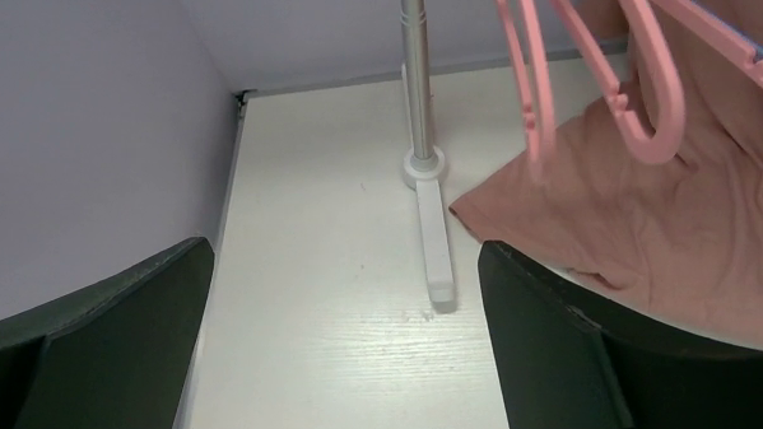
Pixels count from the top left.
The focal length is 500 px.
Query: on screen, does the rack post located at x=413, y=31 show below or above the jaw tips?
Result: above
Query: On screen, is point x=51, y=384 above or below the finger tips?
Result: below
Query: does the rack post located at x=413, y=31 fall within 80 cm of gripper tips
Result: yes
